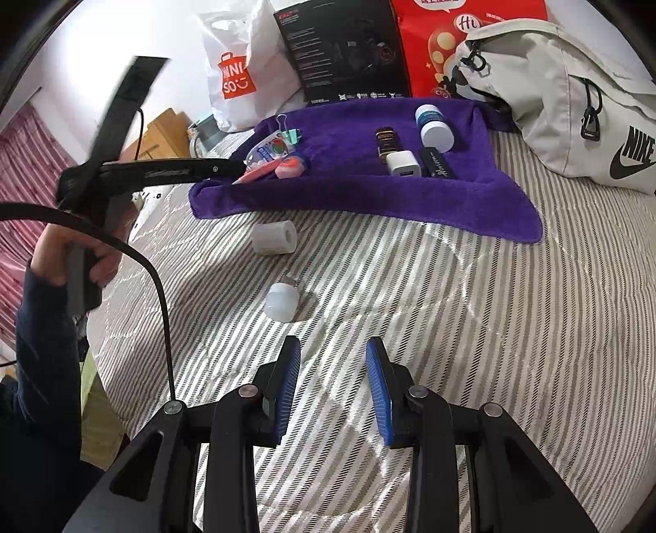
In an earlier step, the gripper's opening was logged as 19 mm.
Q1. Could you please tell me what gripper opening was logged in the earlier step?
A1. 19 mm

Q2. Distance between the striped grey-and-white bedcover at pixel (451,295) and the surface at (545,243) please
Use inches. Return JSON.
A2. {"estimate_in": 4.1}

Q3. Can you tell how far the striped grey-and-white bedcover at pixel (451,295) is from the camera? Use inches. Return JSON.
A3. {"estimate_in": 6.3}

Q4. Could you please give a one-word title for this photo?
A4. Gripper

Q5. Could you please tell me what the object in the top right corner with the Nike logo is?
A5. It is a light-coloured Nike bag.

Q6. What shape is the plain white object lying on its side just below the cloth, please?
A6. It is roughly cylindrical.

